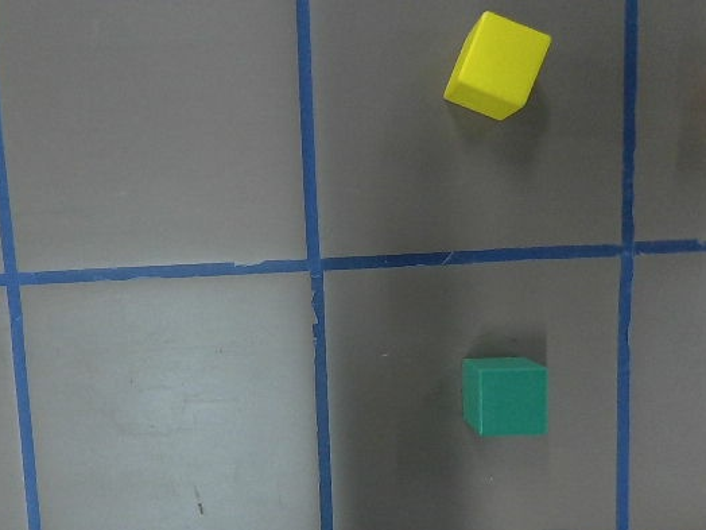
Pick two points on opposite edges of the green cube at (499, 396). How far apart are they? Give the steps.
True size ≈ 5.9 cm
Edges: (464, 397), (546, 395)
Size in pixels = √((546 - 464)² + (397 - 395)²) = 82 px
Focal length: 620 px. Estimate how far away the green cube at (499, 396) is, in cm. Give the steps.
Distance = focal length · true size / size in pixels = 620 · 5.9 / 82 = 44.6 cm
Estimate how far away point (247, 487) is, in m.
0.509
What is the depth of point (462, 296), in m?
0.488
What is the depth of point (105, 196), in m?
0.483
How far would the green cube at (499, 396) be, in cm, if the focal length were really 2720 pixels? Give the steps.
Distance = focal length · true size / size in pixels = 2720 · 5.9 / 82 = 195.7 cm
